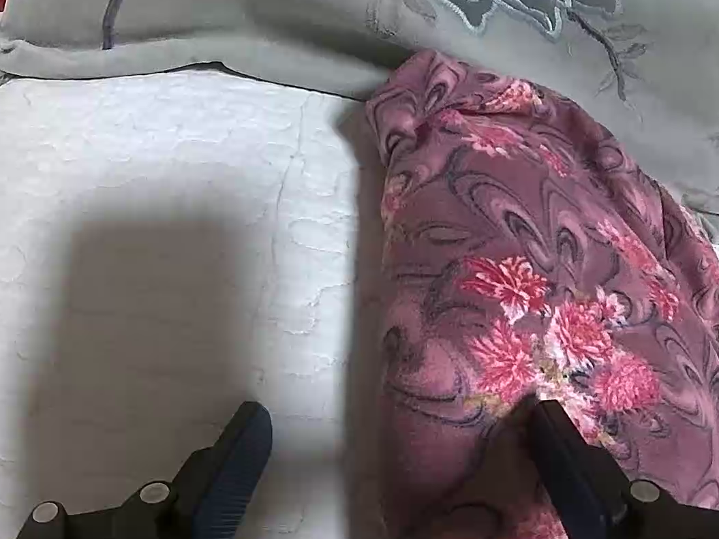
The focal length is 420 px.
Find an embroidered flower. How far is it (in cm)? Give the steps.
Pixel: (509, 282)
Edge pixels: (470, 257), (544, 308)
Span in the image = √((544 − 470)² + (308 − 257)²) = 90 px
True span ≈ 2.7 cm
Depth = focal length × true span / span in the image = 420 × 2.7 / 90 = 12.6 cm
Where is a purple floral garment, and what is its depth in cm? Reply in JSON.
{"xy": [540, 266], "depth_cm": 12.5}
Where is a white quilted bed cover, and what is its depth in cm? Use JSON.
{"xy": [104, 264], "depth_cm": 12.4}
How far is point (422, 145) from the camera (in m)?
0.153
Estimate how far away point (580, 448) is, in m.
0.085
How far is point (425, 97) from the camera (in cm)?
16.4
